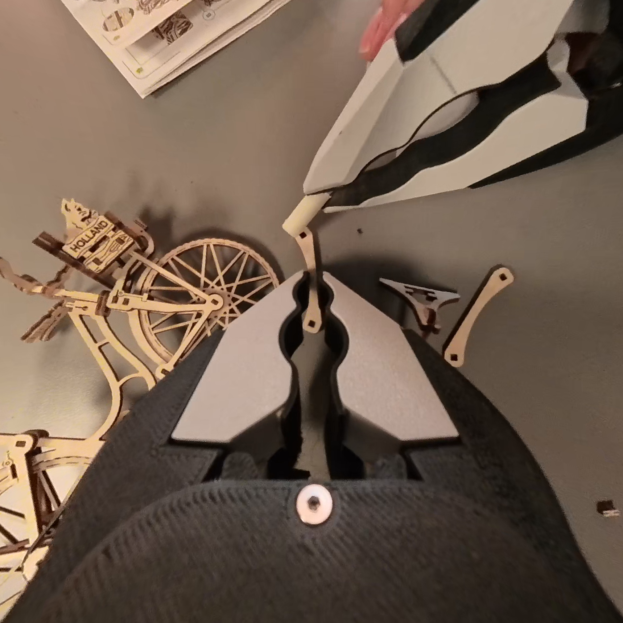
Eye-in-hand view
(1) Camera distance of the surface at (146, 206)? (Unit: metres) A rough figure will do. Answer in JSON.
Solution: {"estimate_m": 0.17}
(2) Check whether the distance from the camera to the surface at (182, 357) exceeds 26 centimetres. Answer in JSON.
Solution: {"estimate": false}
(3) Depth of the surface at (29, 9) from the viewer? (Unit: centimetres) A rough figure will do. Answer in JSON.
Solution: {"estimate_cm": 19}
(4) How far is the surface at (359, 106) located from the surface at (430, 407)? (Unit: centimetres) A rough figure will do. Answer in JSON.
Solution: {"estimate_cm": 10}
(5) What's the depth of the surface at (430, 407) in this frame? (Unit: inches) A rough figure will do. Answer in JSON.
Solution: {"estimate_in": 3}
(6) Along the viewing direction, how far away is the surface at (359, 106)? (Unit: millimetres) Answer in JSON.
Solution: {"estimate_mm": 96}
